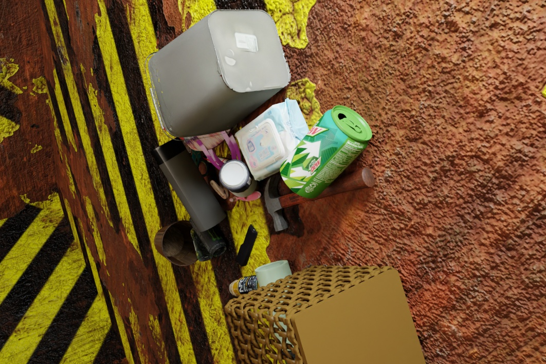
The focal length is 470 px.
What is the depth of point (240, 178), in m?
0.987
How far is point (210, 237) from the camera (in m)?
1.270
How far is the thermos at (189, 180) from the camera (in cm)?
120.6
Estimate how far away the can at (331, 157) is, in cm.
75.8
